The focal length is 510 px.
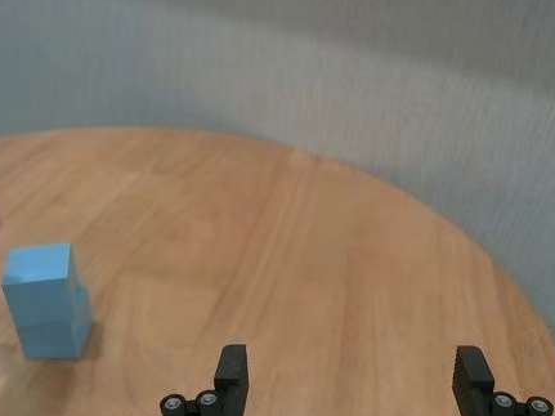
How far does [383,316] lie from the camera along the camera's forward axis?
33.7 cm

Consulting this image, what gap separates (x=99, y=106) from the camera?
0.66 m

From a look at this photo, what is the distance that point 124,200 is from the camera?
1.441ft

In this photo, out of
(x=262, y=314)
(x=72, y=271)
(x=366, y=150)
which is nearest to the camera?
(x=72, y=271)

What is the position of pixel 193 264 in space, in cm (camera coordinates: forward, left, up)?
(37.2, 6.0, -4.1)

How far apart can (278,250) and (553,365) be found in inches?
8.08

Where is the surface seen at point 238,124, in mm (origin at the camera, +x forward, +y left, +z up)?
(571, 42, 92)

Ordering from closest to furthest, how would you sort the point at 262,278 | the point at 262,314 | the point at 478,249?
the point at 262,314, the point at 262,278, the point at 478,249

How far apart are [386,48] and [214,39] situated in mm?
185

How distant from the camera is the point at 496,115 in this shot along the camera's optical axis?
43.6 cm

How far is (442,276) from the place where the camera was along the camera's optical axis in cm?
37.6

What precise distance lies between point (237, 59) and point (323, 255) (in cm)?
25.2

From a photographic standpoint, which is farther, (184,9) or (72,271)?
(184,9)

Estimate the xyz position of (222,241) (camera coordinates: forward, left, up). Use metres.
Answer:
(0.398, 0.042, -0.026)

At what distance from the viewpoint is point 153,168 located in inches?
19.23

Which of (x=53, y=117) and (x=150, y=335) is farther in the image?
(x=53, y=117)

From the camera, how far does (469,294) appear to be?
35.9 centimetres

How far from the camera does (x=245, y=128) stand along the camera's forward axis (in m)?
0.57

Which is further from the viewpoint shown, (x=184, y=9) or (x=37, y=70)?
(x=37, y=70)

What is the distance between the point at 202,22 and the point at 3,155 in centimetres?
23.1

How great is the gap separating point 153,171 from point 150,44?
177 millimetres

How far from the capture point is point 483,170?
463 millimetres

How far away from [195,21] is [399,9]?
8.54 inches
